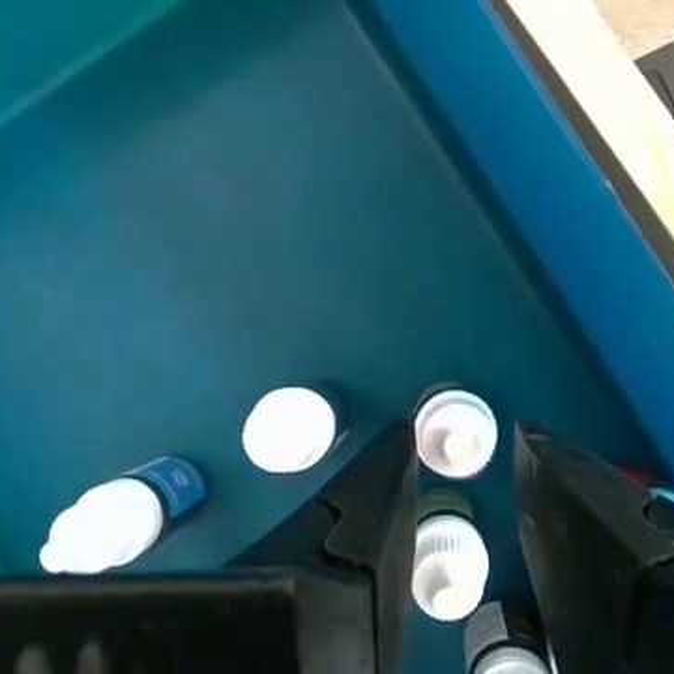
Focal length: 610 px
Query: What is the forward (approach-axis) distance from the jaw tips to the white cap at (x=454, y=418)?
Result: 0.4 in.
